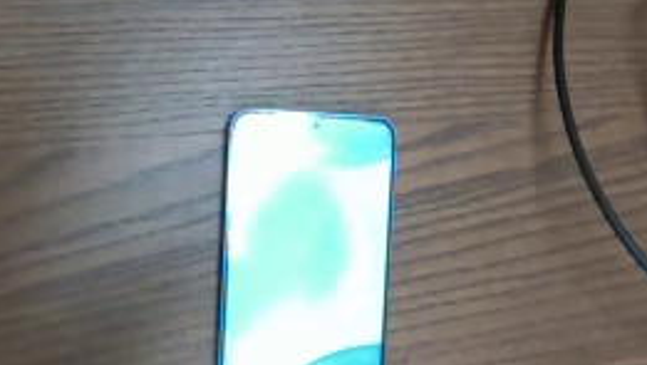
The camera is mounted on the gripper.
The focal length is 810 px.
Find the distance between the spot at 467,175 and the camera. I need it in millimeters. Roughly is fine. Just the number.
386

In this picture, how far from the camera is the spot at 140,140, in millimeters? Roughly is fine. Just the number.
344

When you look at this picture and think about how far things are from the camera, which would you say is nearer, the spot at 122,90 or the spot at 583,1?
spot at 122,90

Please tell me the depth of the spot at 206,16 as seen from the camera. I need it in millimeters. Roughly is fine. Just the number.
353

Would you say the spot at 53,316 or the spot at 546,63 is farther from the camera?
spot at 546,63

